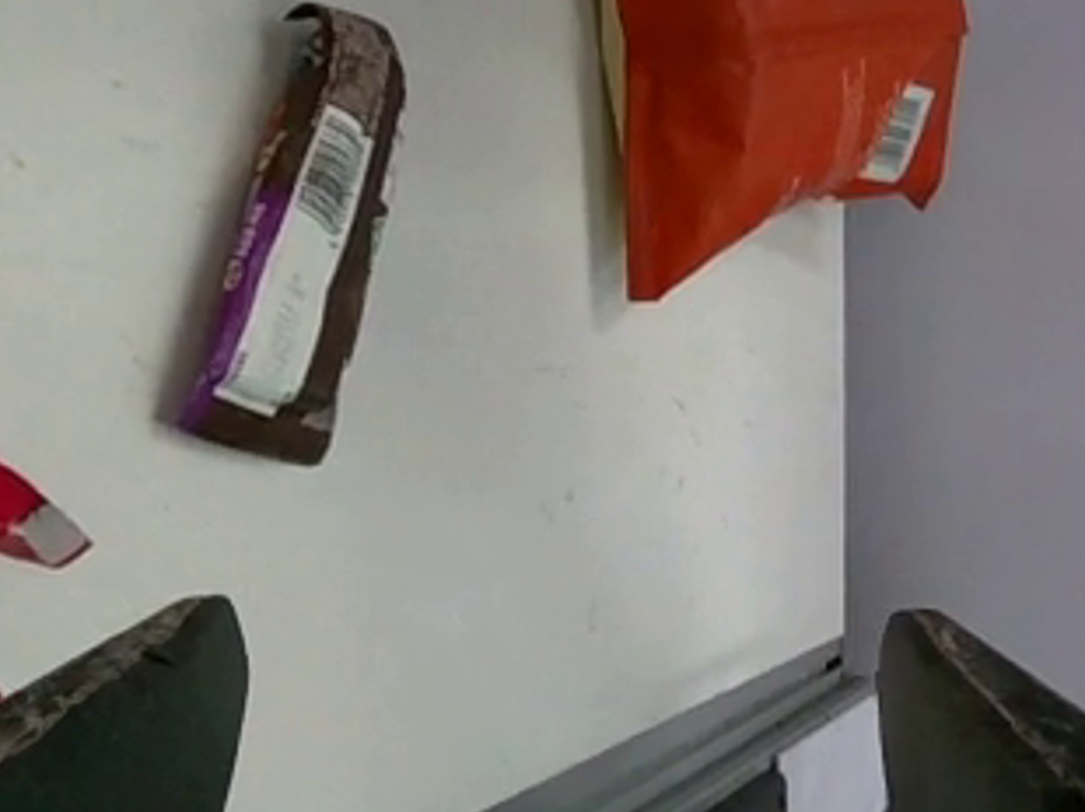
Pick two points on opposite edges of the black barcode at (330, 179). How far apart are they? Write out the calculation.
True span ~ 3.1 cm
Opposite edges: (317, 223), (351, 116)
Span in the image = sqrt((351 - 317)**2 + (223 - 116)**2) = 112 px
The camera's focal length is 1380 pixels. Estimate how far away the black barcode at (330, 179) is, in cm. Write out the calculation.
Distance from the camera = focal length * true span / span in the image = 1380 * 3.1 / 112 = 38.2 cm
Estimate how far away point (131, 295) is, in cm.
33.9
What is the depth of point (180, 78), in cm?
35.1
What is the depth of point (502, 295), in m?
0.488
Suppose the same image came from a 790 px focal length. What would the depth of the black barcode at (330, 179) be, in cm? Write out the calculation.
Distance from the camera = focal length * true span / span in the image = 790 * 3.1 / 112 = 21.9 cm
